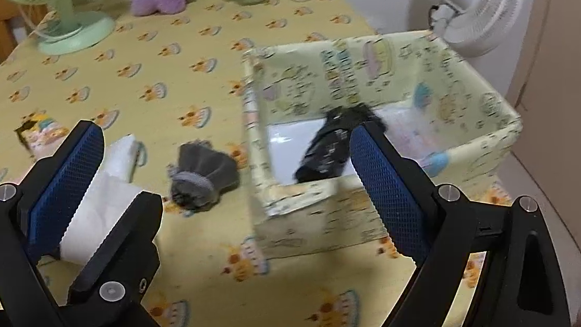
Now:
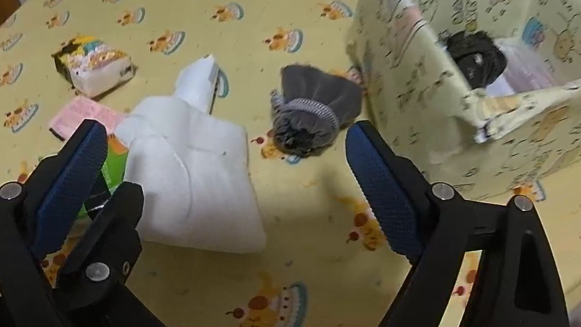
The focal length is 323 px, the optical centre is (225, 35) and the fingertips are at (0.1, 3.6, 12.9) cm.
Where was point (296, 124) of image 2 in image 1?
[182, 190]
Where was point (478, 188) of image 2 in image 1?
[313, 241]
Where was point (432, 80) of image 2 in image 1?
[249, 169]
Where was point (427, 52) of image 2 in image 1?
[249, 148]
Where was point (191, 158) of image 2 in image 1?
[107, 212]
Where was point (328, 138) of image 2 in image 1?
[206, 200]
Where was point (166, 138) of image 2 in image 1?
[90, 199]
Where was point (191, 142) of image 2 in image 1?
[108, 201]
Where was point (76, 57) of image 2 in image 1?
[34, 133]
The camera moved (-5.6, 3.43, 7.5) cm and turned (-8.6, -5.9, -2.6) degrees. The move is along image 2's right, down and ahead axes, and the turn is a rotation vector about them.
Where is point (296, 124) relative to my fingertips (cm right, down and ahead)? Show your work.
In image 1: (182, 190)
Lens distortion: too large to triangulate
Depth ≈ 18.1 cm
Right of the camera ≈ 4.1 cm
Down from the camera ≈ 5.2 cm
From the fingertips = (right, down, depth) - fingertips = (4.1, 5.2, 18.1) - (0.1, 3.6, 12.9) = (4.0, 1.6, 5.2) cm
Between the fingers? no
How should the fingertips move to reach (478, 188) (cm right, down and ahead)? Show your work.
In image 1: (313, 241)
Lens distortion: too large to triangulate
Depth ≈ 11.2 cm
Right of the camera ≈ 12.9 cm
Down from the camera ≈ 7.8 cm
From the fingertips = (right, down, depth) - fingertips = (12.9, 7.8, 11.2) - (0.1, 3.6, 12.9) = (12.8, 4.2, -1.7) cm
Between the fingers? no
